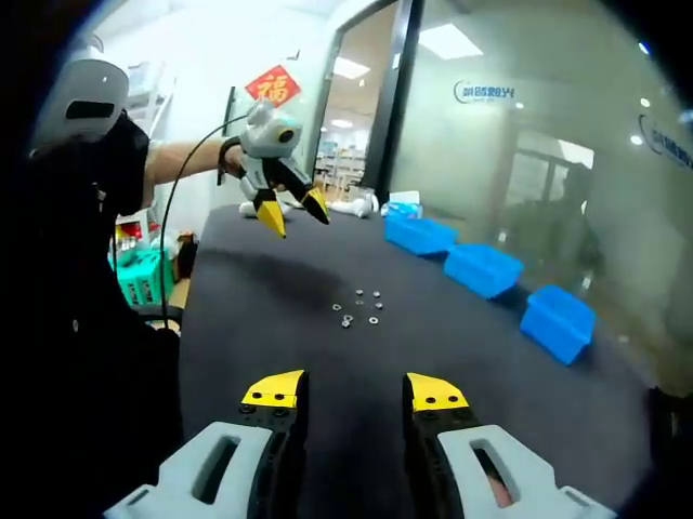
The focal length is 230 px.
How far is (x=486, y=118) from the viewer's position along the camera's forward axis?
0.517 m

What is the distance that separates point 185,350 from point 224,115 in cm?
182.8

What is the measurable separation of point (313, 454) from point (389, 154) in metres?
1.024

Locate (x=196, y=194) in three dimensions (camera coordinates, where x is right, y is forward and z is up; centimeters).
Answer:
(-126.8, 142.4, 58.2)

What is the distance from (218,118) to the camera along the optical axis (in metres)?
1.219

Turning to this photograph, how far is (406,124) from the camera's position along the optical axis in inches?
32.36

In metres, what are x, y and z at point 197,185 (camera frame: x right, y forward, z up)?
(-1.249, 1.399, 0.645)

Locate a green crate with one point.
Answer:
(141, 285)

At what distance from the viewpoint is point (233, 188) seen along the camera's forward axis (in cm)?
154.5

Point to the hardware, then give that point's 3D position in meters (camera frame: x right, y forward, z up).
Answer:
[360, 302], at (0.004, 0.283, -0.043)

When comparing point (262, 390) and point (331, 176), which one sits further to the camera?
point (331, 176)

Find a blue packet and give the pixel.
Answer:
(400,211)

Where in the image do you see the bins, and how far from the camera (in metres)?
[481,267], 0.346 metres

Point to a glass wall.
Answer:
[520, 130]

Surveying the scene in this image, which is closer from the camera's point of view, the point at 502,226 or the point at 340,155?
the point at 502,226

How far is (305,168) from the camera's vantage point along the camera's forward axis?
1707 millimetres

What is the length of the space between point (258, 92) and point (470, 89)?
4.976 feet

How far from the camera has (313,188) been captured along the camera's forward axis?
0.320m

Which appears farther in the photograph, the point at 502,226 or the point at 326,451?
the point at 502,226

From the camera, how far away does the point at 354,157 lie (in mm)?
1563

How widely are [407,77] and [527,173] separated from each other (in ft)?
2.309

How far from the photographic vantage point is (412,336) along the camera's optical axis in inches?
9.27
